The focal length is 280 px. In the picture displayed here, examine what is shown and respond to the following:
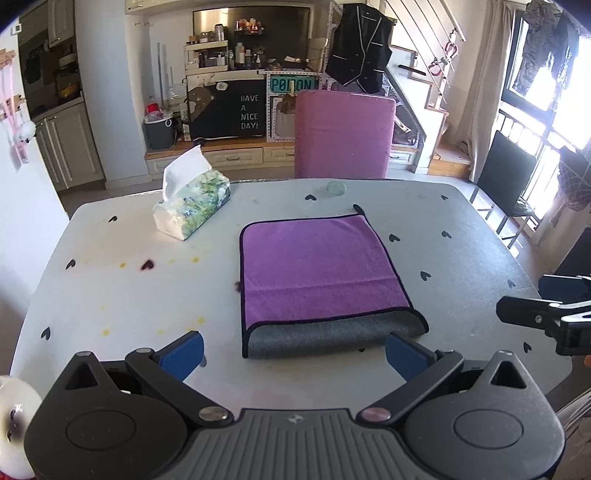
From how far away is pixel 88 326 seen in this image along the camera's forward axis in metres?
0.384

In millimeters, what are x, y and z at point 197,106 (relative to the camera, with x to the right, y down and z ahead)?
(-739, -1247, 1753)

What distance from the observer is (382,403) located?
0.214ft

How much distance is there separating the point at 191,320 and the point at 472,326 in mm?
501

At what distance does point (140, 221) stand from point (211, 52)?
1.765 meters

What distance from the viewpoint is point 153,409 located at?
57 mm

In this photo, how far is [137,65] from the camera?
142.0 centimetres

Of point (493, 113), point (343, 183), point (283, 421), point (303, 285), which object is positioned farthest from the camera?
point (493, 113)

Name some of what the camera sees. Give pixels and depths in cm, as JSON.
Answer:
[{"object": "black chair", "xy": [506, 185], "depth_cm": 135.4}, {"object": "purple towel", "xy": [318, 270], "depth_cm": 50.1}, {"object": "pink chair", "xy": [344, 133], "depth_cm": 178.5}, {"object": "small round lid", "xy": [336, 187], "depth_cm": 68.5}, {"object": "white table", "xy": [129, 295], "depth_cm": 43.9}, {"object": "tissue box", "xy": [192, 207], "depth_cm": 52.0}]

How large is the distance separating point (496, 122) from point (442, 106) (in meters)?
0.708

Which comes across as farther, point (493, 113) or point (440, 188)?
point (493, 113)

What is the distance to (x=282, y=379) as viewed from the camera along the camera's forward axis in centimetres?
36.6

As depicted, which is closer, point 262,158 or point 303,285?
point 303,285

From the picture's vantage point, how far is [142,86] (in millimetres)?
1618

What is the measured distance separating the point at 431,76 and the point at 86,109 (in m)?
2.786

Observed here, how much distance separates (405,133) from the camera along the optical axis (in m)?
2.093

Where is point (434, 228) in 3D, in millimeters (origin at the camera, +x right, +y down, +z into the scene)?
(349, -102, 620)

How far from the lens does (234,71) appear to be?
158.9 centimetres
